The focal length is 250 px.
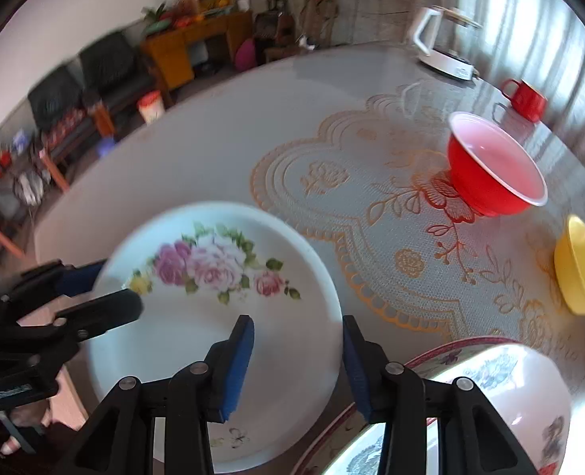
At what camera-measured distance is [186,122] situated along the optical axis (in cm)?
25.7

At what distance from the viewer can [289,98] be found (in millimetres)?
270

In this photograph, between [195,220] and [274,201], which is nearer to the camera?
[195,220]

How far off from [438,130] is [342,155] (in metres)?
0.146

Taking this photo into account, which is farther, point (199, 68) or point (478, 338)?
point (199, 68)

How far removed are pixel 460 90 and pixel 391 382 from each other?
520 mm

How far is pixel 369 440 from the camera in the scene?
0.069m

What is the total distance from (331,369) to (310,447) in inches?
1.52

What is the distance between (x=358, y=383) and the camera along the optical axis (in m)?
0.075

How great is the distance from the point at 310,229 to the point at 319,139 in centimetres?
10.4

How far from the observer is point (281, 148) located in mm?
214

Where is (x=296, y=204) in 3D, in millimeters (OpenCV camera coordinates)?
(3, -24, 179)

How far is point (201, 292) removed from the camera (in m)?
0.141

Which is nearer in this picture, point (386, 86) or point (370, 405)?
point (370, 405)

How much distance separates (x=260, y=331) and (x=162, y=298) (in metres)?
0.068

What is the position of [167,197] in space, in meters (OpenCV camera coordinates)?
(-0.108, -0.036, 0.191)

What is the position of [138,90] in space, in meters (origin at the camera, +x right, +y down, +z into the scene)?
(-1.395, -1.374, 1.619)

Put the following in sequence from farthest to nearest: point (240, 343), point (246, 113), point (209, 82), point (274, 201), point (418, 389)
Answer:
point (209, 82) > point (246, 113) > point (274, 201) > point (240, 343) > point (418, 389)

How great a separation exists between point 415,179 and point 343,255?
10.4 centimetres

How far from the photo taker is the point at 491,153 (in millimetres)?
178

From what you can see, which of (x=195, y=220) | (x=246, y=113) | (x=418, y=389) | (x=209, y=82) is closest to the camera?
(x=418, y=389)

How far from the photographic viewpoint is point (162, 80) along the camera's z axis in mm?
1749

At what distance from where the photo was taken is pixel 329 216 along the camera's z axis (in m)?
0.172
